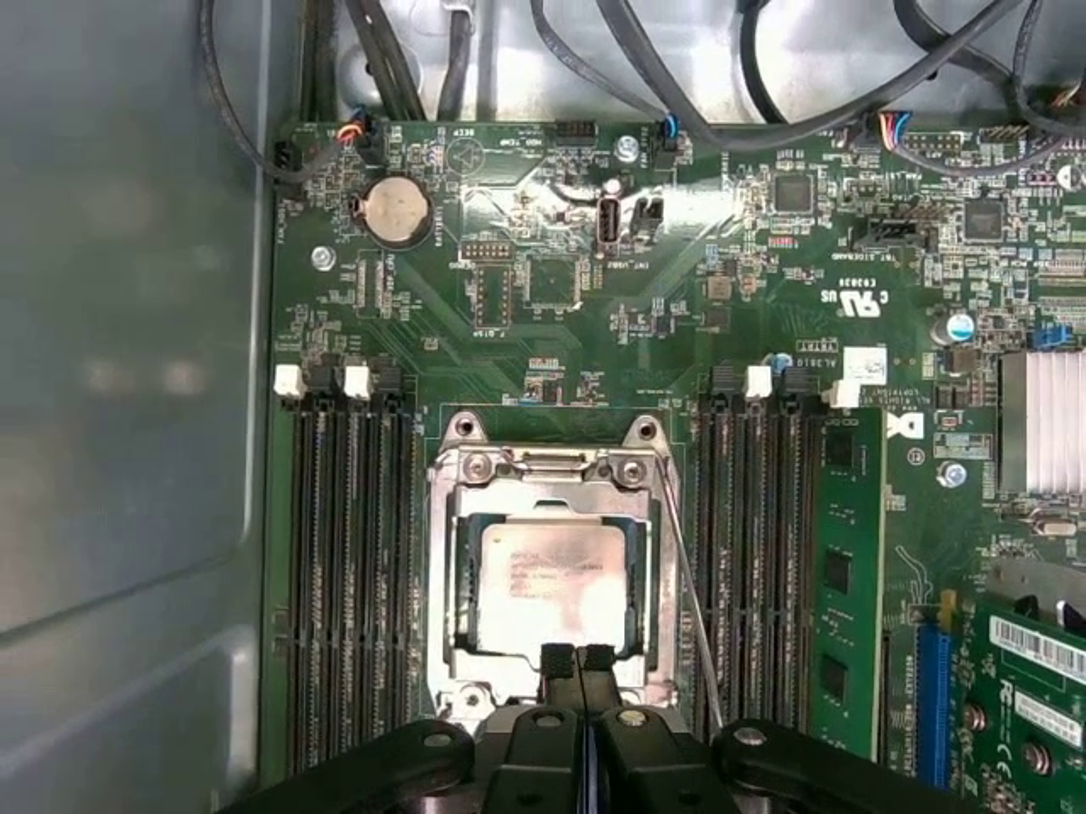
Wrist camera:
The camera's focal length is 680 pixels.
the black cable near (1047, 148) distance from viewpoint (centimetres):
19.2
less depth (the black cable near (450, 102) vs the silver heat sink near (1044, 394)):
silver heat sink
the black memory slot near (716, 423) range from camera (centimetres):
20.2
